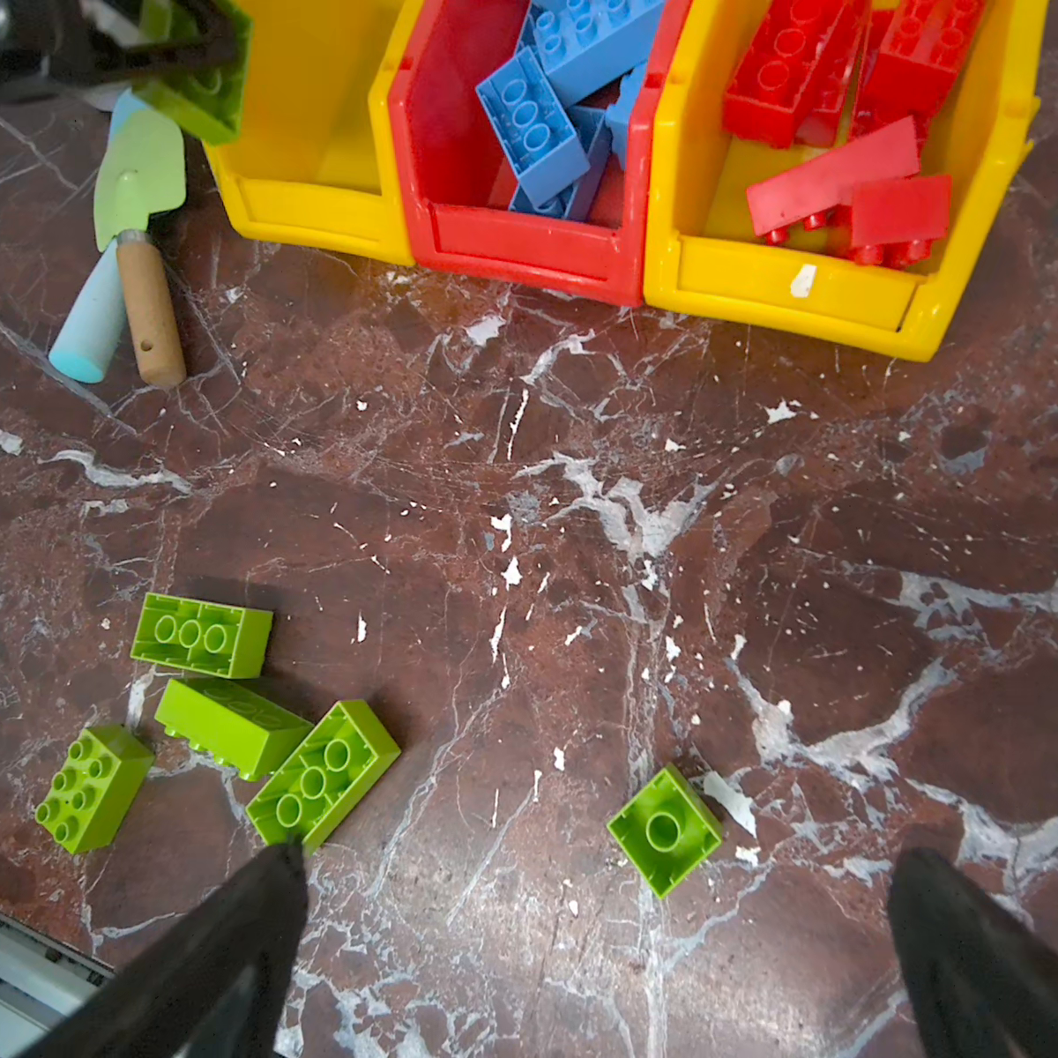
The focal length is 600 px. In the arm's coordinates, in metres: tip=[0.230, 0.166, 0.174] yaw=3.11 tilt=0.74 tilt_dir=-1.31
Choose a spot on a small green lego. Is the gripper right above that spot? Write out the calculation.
Small green lego: pixel (666, 828)
Going straight down, the gripper lands at: (685, 756)
Gap right in the image ~ -0.007 m
Gap up in the image ~ -0.023 m
Image right, in the arm's axes = (cos(yaw), sin(yaw)) = (cos(3.11), sin(3.11)) = (-1.000, 0.032)
Image up, in the arm's axes = (-sin(yaw), cos(yaw)) = (-0.032, -1.000)
Move = gap right * image right + gap up * image up = -0.007 * (-1.000, 0.032) + (-0.023) * (-0.032, -1.000) = (0.008, 0.023) m
Target = tip + move = (0.230, 0.166) + (0.008, 0.023) = (0.238, 0.189) m
Length of the move = sqrt(0.008**2 + 0.023**2) = 0.024 m
Lined up (within 0.02 m)? 0.024 >= 0.02, so no
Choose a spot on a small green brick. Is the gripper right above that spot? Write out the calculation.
Small green brick: pixel (232, 721)
Going straight down, the gripper lands at: (685, 756)
Gap right in the image ~ -0.202 m
Gap up in the image ~ 0.015 m
Image right, in the arm's axes = (cos(yaw), sin(yaw)) = (cos(3.11), sin(3.11)) = (-1.000, 0.032)
Image up, in the arm's axes = (-sin(yaw), cos(yaw)) = (-0.032, -1.000)
Move = gap right * image right + gap up * image up = -0.202 * (-1.000, 0.032) + 0.015 * (-0.032, -1.000) = (0.202, -0.021) m
Target = tip + move = (0.230, 0.166) + (0.202, -0.021) = (0.432, 0.145) m
Length of the move = sqrt(0.202**2 + (-0.021)**2) = 0.203 m
Lined up (within 0.02 m)? 0.203 >= 0.02, so no
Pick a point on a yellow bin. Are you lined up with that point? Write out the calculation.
Yellow bin: pixel (719, 273)
Going straight down, the gripper lands at: (685, 756)
Gap right in the image ~ 0.027 m
Gap up in the image ~ 0.181 m
Image right, in the arm's axes = (cos(yaw), sin(yaw)) = (cos(3.11), sin(3.11)) = (-1.000, 0.032)
Image up, in the arm's axes = (-sin(yaw), cos(yaw)) = (-0.032, -1.000)
Move = gap right * image right + gap up * image up = 0.027 * (-1.000, 0.032) + 0.181 * (-0.032, -1.000) = (-0.033, -0.180) m
Target = tip + move = (0.230, 0.166) + (-0.033, -0.180) = (0.197, -0.014) m
Length of the move = sqrt((-0.033)**2 + (-0.180)**2) = 0.183 m
Lined up (within 0.02 m)? 0.183 >= 0.02, so no
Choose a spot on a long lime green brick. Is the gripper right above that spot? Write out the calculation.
Long lime green brick: pixel (331, 769)
Going straight down, the gripper lands at: (685, 756)
Gap right in the image ~ -0.154 m
Gap up in the image ~ -0.005 m
Image right, in the arm's axes = (cos(yaw), sin(yaw)) = (cos(3.11), sin(3.11)) = (-1.000, 0.032)
Image up, in the arm's axes = (-sin(yaw), cos(yaw)) = (-0.032, -1.000)
Move = gap right * image right + gap up * image up = -0.154 * (-1.000, 0.032) + (-0.005) * (-0.032, -1.000) = (0.154, 0.000) m
Target = tip + move = (0.230, 0.166) + (0.154, 0.000) = (0.384, 0.166) m
Length of the move = sqrt(0.154**2 + 0.000**2) = 0.154 m
Lined up (within 0.02 m)? 0.154 >= 0.02, so no
